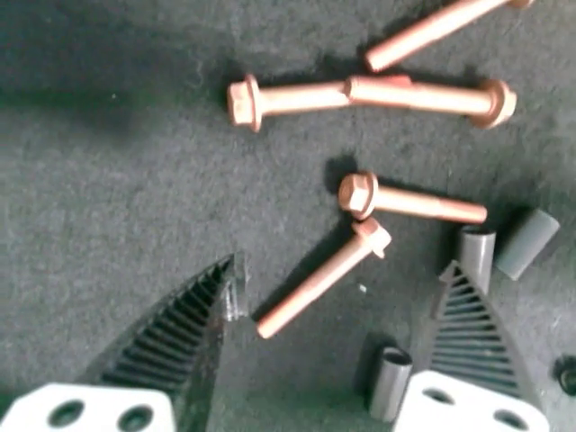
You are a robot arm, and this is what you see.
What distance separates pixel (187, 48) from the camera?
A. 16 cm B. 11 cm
A.
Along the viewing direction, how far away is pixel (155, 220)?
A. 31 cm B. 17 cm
B.
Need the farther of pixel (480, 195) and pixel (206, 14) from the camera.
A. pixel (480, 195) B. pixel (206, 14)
A.
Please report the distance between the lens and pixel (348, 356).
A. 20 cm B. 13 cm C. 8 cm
A.
